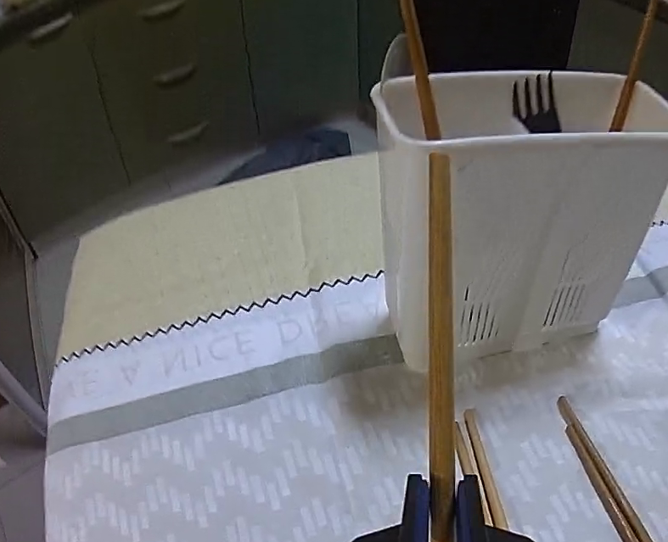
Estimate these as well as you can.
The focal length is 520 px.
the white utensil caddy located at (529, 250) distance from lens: 23 cm
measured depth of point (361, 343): 32 cm
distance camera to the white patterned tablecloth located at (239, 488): 26 cm
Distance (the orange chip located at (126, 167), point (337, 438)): Not in frame
